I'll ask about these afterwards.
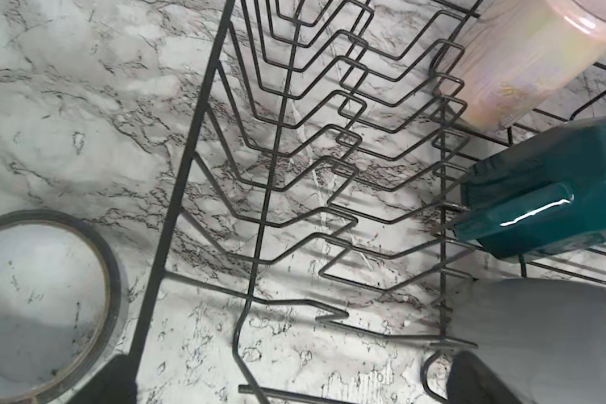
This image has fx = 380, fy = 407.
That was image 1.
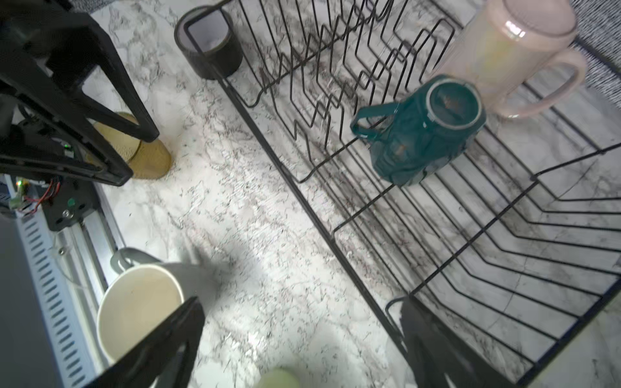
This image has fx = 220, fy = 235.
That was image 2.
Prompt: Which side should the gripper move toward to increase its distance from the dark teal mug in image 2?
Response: left

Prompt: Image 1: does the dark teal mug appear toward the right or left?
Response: right

